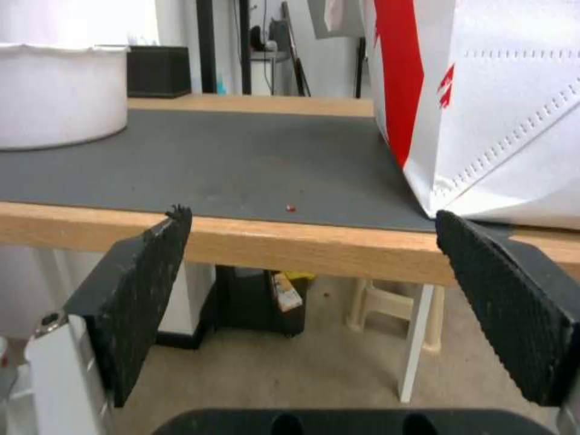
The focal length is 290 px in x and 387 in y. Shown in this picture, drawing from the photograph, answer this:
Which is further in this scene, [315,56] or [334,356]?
[315,56]

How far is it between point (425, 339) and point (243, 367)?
0.761 meters

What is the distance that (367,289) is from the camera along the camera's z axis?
1.258 metres

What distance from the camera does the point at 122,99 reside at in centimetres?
44.4

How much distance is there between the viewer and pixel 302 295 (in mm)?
1415

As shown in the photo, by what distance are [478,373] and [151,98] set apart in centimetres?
135.3

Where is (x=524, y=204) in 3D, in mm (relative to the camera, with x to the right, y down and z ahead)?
(186, -8, 234)

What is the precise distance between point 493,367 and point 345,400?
0.636 metres

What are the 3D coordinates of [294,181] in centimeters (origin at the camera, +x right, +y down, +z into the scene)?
(0.2, -2.9, 32.2)

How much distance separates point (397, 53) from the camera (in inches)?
10.04

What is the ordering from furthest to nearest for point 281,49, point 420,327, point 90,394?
1. point 281,49
2. point 420,327
3. point 90,394

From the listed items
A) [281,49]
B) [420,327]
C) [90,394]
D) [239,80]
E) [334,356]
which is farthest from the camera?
[281,49]

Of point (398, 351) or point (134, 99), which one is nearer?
point (134, 99)

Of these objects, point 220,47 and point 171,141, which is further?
point 220,47

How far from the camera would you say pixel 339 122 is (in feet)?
1.816

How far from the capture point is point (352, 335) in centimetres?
128.1

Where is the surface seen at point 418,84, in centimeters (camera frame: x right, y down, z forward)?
(10.2, -8.1, 23.7)

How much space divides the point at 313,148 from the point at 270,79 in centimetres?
166.5

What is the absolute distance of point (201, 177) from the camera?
325 mm

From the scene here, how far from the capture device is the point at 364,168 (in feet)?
1.164

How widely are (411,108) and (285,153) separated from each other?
18.7cm

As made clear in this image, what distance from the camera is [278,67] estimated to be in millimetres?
2111

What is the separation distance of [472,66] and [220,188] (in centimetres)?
23.3
